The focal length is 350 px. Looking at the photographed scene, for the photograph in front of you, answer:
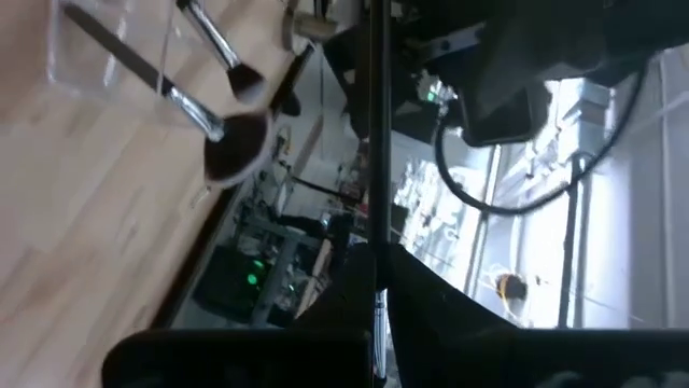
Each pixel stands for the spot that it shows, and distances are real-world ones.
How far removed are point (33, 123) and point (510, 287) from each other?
3211 millimetres

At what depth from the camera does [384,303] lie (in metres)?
0.09

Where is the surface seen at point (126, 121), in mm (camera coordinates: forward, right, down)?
(297, -188, -64)

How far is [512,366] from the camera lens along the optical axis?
0.04m

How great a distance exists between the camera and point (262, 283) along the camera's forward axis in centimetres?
272.0

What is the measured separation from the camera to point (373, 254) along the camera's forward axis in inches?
3.79

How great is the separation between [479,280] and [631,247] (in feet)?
4.21

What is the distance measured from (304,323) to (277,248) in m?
3.20

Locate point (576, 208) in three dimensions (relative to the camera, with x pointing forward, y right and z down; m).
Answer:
(2.626, 1.747, 0.098)

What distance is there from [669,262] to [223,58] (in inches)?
102.57

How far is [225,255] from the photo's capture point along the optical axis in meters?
2.79

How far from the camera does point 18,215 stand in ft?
0.76

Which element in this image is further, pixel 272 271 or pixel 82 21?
pixel 272 271

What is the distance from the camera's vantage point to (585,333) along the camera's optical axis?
0.117ft

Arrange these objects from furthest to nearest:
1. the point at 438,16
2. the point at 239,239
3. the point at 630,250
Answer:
1. the point at 239,239
2. the point at 630,250
3. the point at 438,16

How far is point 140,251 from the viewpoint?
379 millimetres

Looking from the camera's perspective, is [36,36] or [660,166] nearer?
[36,36]

